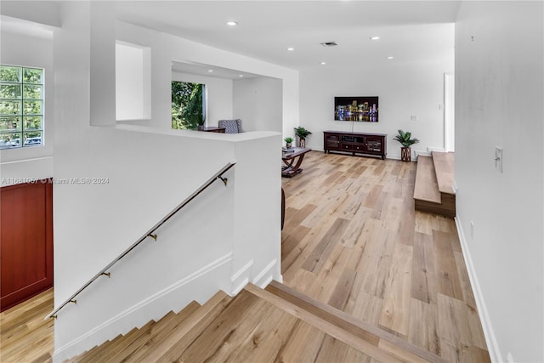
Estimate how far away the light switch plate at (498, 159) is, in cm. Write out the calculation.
Edge pixels: (499, 147), (499, 171)
Actual size ≈ 14.0 cm
Size in pixels = 171 - 147 = 24 px
Focal length ≈ 300 px
Distance from the camera = focal length × actual size / size in pixels = 300 × 14.0 / 24 = 175.0 cm
